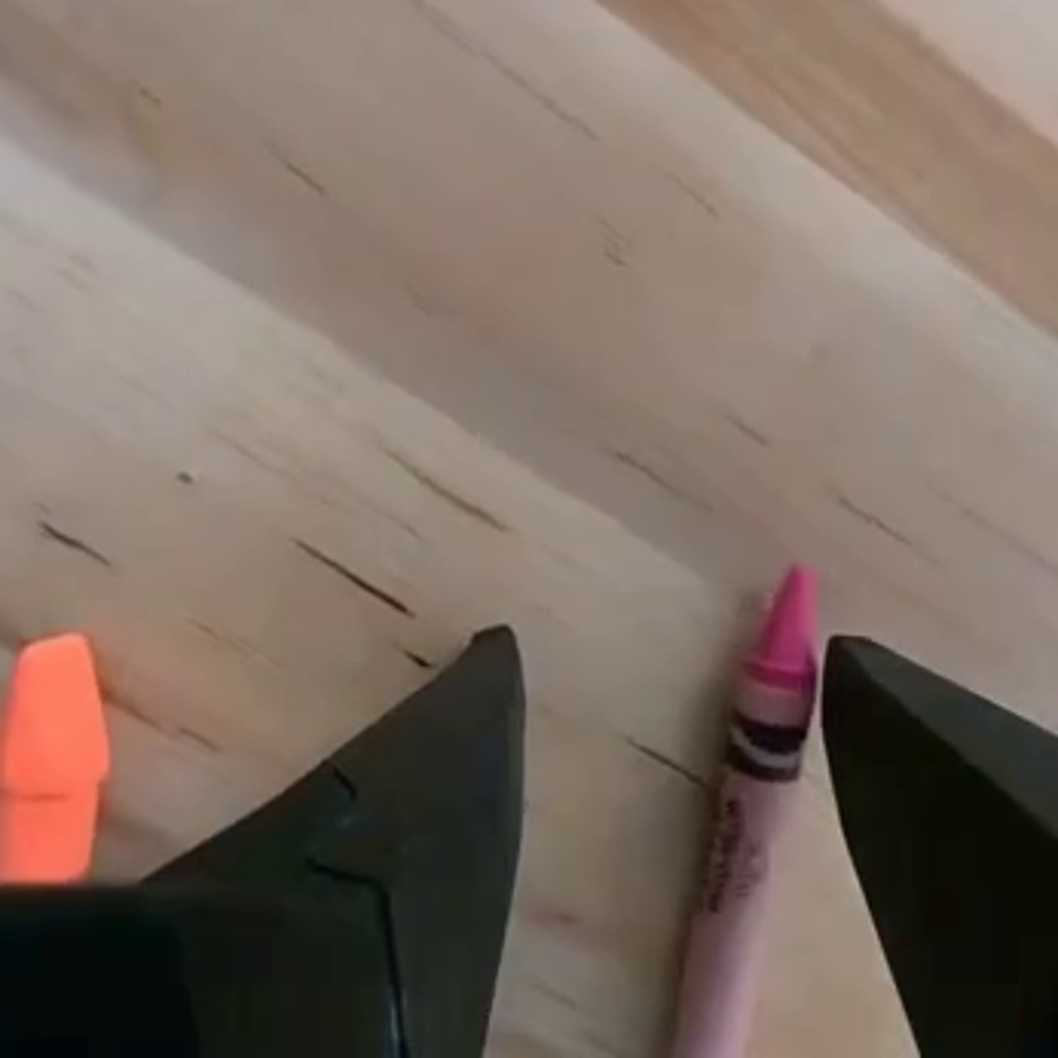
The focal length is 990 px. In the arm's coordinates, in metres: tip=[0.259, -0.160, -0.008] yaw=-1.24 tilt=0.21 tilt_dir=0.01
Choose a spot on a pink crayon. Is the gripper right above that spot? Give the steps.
Pink crayon: pixel (738, 799)
Going straight down, the gripper lands at: (687, 663)
Offset right in the picture ≈ 0.006 m
Offset up in the picture ≈ -0.016 m
Picture right, in the arm's axes = (cos(yaw), sin(yaw)) = (cos(-1.24), sin(-1.24)) = (0.325, -0.946)
Picture up, in the arm's axes = (-sin(yaw), cos(yaw)) = (0.946, 0.325)
Move = offset right · picture right + offset up · picture up = 0.006 · (0.325, -0.946) + (-0.016) · (0.946, 0.325) = (-0.013, -0.011) m
New position = tip + move = (0.259, -0.160) + (-0.013, -0.011) = (0.246, -0.171) m
Distance to move = √((-0.013)² + (-0.011)²) = 0.017 m
Lined up (within 0.02 m)? 0.017 < 0.02, so yes
